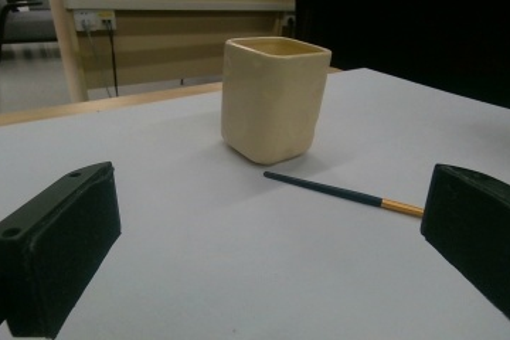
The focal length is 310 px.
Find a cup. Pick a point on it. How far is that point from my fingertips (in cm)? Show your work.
Where the fingertips would meet: at (265, 175), depth ≈ 11.2 cm
Cup: at (274, 65), depth ≈ 25.9 cm
Forward = object depth − fingertip depth = 25.9 − 11.2 = 14.7 cm
Right of the fingertips ≈ 2.1 cm
Down from the fingertips ≈ -9.0 cm
Distance = √(forward² + right² + down²) = √(14.7² + 2.1² + (-9.0)²) = 17.4 cm
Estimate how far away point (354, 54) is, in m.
1.393
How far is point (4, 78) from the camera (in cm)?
256.5
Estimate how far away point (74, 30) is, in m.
1.359
